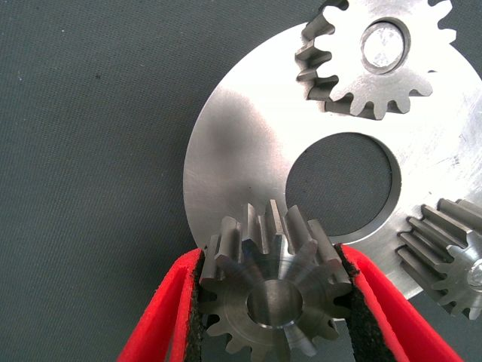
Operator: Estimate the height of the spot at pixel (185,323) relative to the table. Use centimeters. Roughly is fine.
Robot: 6 cm
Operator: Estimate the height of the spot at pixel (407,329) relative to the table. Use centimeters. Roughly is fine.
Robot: 7 cm
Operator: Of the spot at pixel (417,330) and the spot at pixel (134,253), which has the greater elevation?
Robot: the spot at pixel (417,330)
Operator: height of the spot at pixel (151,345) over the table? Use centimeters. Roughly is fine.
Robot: 7 cm
